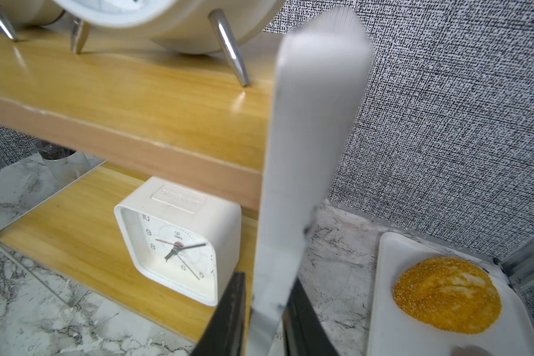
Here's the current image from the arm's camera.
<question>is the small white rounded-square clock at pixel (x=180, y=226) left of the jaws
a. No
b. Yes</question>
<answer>b</answer>
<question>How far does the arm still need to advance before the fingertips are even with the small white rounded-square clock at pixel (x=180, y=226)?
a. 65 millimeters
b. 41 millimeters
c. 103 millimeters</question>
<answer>b</answer>
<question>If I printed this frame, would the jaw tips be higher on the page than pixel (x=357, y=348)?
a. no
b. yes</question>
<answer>b</answer>
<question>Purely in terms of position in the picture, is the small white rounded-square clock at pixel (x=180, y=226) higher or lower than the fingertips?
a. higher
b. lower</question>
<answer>a</answer>
